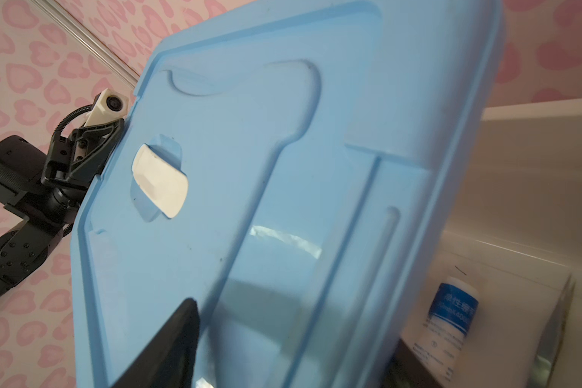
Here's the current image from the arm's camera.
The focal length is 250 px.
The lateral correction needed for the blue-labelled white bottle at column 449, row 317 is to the right.
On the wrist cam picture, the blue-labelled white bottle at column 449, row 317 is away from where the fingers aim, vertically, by 5.6 inches down.
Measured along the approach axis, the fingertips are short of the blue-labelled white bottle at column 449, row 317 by 3.7 inches.
